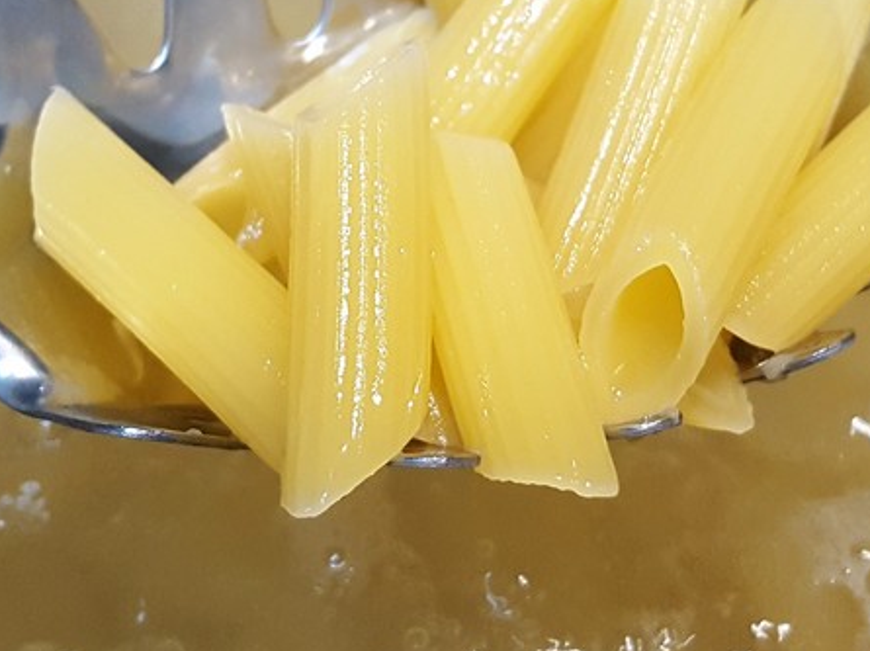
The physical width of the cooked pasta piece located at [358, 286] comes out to 0.014 m.
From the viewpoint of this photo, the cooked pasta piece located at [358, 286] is 0.206 m away.
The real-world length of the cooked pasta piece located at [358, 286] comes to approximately 0.046 m.
